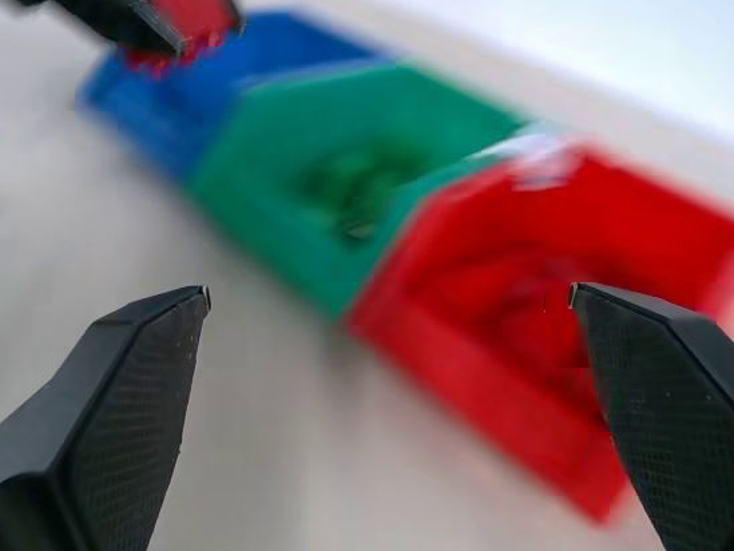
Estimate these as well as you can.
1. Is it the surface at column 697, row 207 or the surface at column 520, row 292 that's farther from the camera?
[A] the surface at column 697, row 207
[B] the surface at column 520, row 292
[A] the surface at column 697, row 207
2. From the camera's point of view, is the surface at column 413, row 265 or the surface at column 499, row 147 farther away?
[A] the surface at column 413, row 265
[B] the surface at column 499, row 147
[B] the surface at column 499, row 147
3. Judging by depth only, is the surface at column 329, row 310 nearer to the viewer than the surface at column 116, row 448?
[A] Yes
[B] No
[B] No
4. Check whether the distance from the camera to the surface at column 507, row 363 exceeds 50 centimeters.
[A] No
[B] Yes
[A] No
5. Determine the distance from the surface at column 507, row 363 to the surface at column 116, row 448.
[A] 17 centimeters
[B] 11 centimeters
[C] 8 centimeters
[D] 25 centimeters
[A] 17 centimeters
